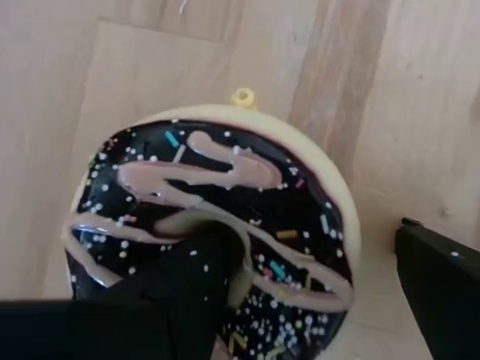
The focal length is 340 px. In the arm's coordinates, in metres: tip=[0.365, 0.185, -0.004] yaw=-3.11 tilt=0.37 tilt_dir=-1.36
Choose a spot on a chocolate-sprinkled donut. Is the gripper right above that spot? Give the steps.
Chocolate-sprinkled donut: at (295, 223)
Where the gripper would land: (313, 231)
Gap right in the picture ≈ -0.005 m
Gap up in the picture ≈ 0.006 m
Picture right, in the arm's axes = (cos(yaw), sin(yaw)) = (cos(-3.11), sin(-3.11)) = (-1.000, -0.032)
Picture up, in the arm's axes = (-sin(yaw), cos(yaw)) = (0.032, -1.000)
Move = gap right * picture right + gap up * picture up = -0.005 * (-1.000, -0.032) + 0.006 * (0.032, -1.000) = (0.005, -0.006) m
Goal = tip + move = (0.365, 0.185) + (0.005, -0.006) = (0.370, 0.179) m
Distance to move = sqrt(0.005^2 + (-0.006)^2) = 0.008 m
Lined up (within 0.02 m)? 0.008 < 0.02, so yes
